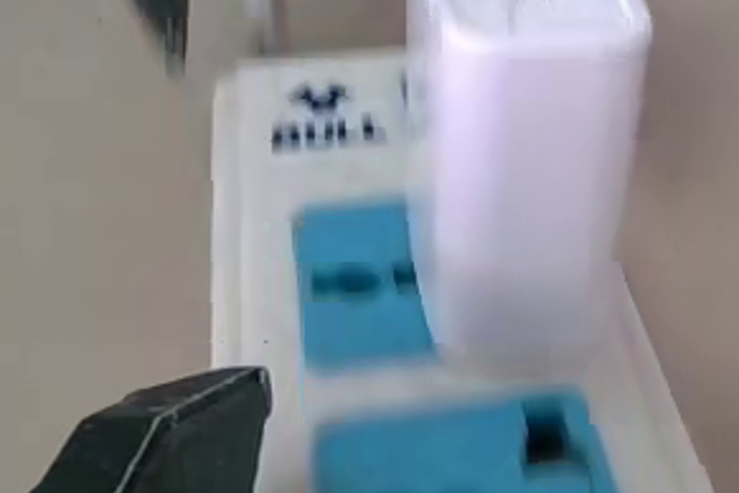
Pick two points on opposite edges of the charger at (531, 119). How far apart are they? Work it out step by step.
Real size ≈ 2.5 cm
Endpoints: (426, 121), (639, 117)
Apparent size = sqrt((639 - 426)^2 + (121 - 117)^2) = 213 px
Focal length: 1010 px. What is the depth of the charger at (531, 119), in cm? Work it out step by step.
Depth = focal length * real size / apparent size = 1010 * 2.5 / 213 = 11.9 cm
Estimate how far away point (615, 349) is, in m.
0.143
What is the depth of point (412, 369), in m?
0.137
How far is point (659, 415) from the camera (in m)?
0.136
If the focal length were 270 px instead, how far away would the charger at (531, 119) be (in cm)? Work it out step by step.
Depth = focal length * real size / apparent size = 270 * 2.5 / 213 = 3.2 cm
